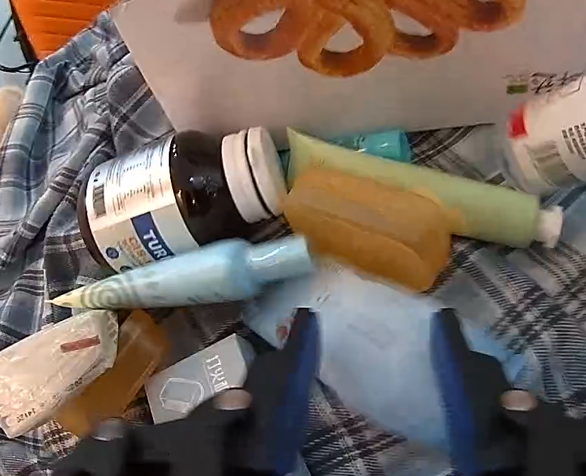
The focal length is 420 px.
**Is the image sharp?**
No, somewhat blurry

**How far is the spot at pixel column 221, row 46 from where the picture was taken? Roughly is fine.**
About 152 millimetres

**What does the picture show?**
A gripper reaches over a cluttered plaid cloth holding a dark bottle, tubes, amber bar-shaped items, a light blue item and boxes.

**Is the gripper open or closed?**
Open

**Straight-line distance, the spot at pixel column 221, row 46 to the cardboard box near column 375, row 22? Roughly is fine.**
About 60 millimetres

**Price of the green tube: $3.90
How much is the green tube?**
The green tube costs $3.90.

